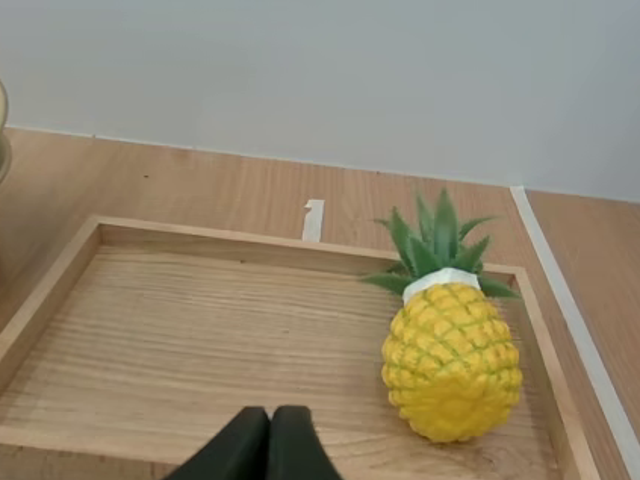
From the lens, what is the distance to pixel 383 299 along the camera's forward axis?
0.334 m

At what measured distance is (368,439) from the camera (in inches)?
9.93

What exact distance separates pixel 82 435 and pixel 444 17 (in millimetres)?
351

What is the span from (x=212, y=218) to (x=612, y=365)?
10.47 inches

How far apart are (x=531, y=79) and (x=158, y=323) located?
322 mm

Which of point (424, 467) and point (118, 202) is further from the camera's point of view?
point (118, 202)

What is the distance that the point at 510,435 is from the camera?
0.262 meters

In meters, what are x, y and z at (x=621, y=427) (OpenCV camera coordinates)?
(0.151, 0.094, 0.282)

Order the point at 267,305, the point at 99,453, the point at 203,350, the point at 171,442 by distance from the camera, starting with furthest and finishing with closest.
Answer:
the point at 267,305
the point at 203,350
the point at 171,442
the point at 99,453

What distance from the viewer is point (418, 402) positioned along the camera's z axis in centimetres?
23.6

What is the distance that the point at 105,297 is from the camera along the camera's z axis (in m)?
0.313

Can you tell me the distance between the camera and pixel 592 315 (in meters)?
0.355

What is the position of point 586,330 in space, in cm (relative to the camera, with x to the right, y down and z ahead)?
(15.9, 5.4, 34.2)

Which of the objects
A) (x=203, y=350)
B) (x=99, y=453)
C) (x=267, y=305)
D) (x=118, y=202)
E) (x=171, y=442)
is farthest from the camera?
(x=118, y=202)

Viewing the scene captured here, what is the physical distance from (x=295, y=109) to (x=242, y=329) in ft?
0.725

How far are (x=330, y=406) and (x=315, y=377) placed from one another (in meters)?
0.019

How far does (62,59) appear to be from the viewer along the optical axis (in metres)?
0.457

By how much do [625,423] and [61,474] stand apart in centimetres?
26.1

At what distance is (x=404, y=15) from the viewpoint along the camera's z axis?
1.380 feet

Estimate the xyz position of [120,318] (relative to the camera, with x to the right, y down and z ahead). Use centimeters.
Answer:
(-10.2, 4.0, 30.1)

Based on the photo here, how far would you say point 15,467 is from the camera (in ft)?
0.736

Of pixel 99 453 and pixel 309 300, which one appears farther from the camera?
pixel 309 300

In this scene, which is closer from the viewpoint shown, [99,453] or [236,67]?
[99,453]
